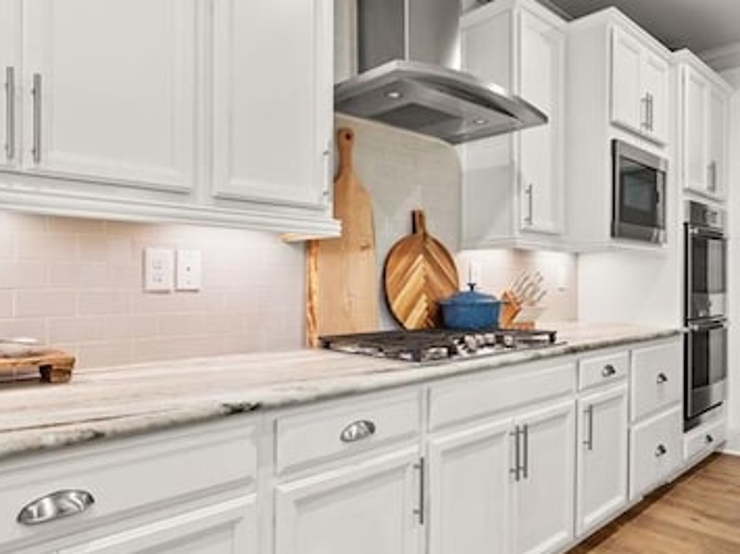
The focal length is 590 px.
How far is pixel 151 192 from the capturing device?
1465 millimetres

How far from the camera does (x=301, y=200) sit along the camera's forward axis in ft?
5.78

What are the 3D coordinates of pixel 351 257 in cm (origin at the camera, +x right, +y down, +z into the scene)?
(-7, -8, 227)

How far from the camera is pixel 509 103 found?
2.22 meters

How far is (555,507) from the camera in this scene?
7.24ft

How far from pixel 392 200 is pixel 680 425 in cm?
204

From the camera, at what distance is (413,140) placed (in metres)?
2.60

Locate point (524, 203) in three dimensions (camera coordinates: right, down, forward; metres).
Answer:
(0.71, -0.34, 2.74)

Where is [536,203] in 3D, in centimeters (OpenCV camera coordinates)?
(79, -35, 282)

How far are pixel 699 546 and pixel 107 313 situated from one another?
255cm

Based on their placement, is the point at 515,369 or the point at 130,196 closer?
the point at 130,196

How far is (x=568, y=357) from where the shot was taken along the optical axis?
2242mm

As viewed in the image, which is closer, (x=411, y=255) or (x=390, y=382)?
(x=390, y=382)

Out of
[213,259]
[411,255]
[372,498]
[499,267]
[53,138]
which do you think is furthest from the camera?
[499,267]

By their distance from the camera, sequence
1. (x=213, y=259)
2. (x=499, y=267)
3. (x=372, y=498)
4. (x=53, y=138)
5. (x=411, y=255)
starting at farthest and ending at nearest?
1. (x=499, y=267)
2. (x=411, y=255)
3. (x=213, y=259)
4. (x=372, y=498)
5. (x=53, y=138)

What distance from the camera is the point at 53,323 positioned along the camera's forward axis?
156cm

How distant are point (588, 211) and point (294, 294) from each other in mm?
1624

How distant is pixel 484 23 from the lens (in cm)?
272

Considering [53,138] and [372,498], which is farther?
[372,498]

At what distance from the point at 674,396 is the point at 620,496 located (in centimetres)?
78

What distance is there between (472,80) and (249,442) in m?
1.40

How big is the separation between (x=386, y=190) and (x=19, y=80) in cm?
146

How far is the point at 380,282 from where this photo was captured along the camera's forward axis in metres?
2.45
